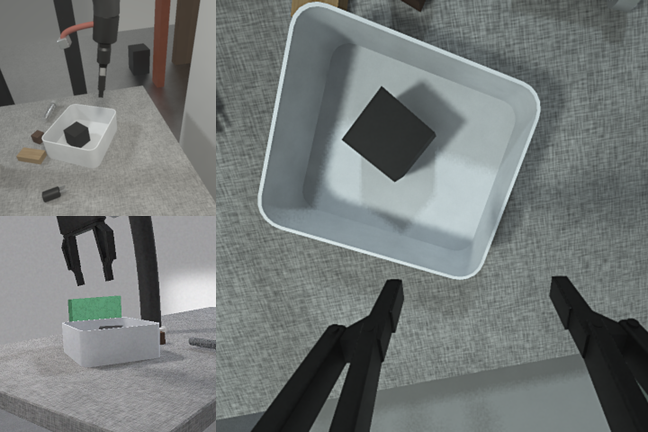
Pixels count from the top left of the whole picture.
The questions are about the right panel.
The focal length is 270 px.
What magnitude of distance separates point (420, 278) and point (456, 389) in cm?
42.3

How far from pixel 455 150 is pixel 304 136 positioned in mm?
144

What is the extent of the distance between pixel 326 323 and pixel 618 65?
0.430 meters

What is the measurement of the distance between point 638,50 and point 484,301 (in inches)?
12.40

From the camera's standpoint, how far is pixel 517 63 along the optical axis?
0.264 m

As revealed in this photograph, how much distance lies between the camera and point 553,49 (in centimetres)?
26.0

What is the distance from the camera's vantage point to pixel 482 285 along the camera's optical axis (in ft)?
1.053

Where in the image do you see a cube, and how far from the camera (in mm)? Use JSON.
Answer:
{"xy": [389, 135], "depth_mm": 231}

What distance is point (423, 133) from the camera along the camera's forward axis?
22.9 cm

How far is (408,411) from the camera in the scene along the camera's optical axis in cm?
57.6

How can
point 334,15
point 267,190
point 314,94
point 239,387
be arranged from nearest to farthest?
point 334,15 < point 267,190 < point 314,94 < point 239,387

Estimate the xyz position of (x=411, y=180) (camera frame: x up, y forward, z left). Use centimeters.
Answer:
(3.7, 29.3, 2.0)

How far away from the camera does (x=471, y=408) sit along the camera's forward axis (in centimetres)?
54.8

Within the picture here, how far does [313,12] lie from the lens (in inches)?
8.23

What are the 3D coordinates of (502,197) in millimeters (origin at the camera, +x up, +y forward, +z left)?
(16, 235, -63)

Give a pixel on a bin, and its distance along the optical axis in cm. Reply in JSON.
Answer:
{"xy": [354, 194], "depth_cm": 29.9}

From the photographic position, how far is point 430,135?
22.9cm

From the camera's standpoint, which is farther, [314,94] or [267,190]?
[314,94]
